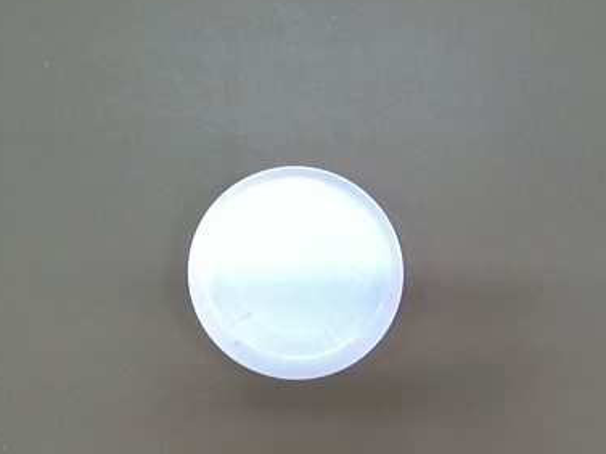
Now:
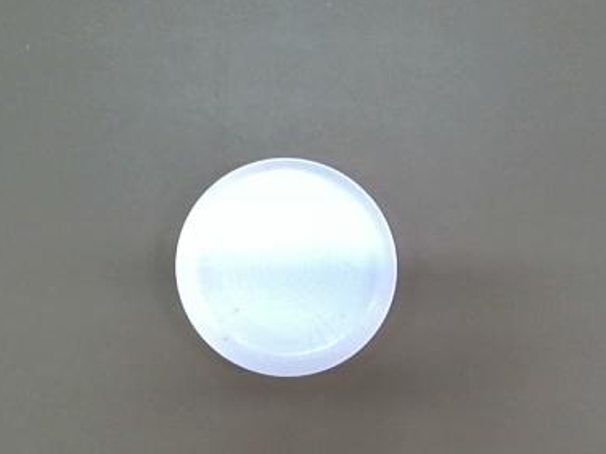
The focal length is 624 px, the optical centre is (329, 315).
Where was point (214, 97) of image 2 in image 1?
[224, 108]
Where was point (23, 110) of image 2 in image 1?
[40, 123]
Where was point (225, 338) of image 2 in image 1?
[236, 343]
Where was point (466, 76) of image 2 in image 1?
[469, 84]
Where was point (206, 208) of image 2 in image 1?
[217, 216]
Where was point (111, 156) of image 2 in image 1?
[125, 167]
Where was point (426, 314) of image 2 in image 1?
[433, 318]
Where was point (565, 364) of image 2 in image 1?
[571, 366]
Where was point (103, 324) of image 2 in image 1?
[118, 330]
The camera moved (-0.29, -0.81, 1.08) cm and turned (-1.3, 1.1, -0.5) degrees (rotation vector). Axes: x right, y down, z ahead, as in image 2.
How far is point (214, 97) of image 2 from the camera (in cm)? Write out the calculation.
Match in image 1: (224, 108)
Lens distortion: small
Without the rotation = (224, 108) rotated by (1.3, -1.1, 0.5) degrees = (213, 90)
Disparity in y = 90 - 97 = -7 px, too small to triangulate
Estimated depth ~ 50.3 cm
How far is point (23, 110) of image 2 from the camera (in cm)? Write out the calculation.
Match in image 1: (40, 123)
Lens distortion: small
Without the rotation = (40, 123) rotated by (1.3, -1.1, 0.5) degrees = (25, 103)
Disparity in y = 103 - 110 = -7 px, too small to triangulate
Estimated depth ~ 50.2 cm
